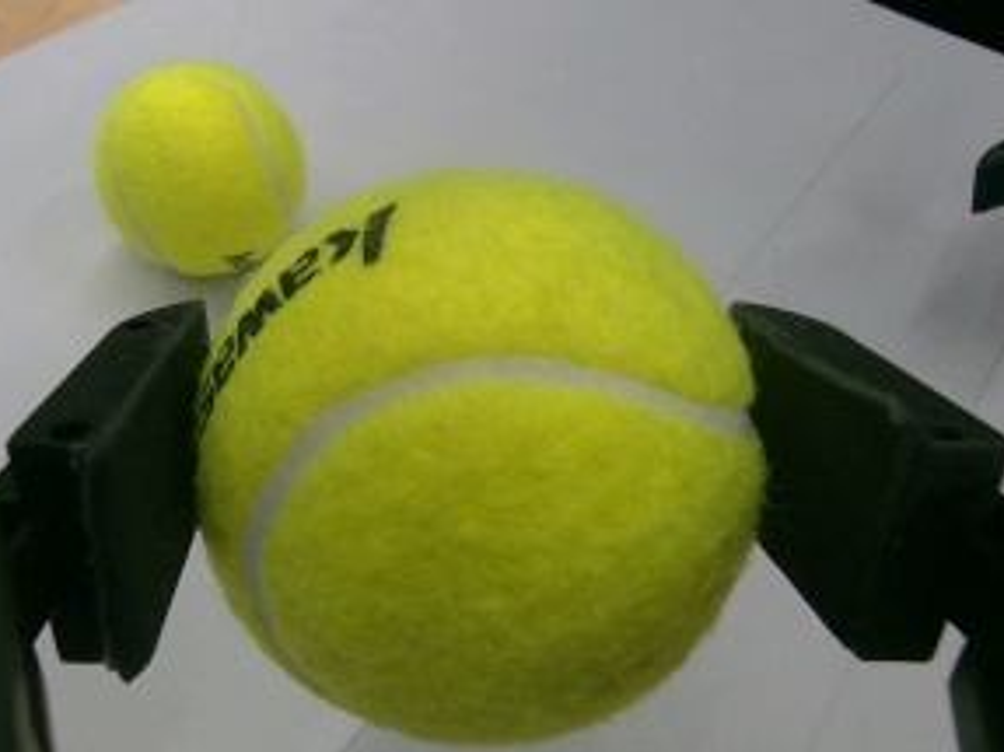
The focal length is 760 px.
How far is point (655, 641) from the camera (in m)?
0.081
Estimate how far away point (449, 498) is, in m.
0.075
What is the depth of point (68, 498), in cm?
7.5
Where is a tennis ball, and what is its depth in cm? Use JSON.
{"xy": [481, 449], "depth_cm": 7.4}
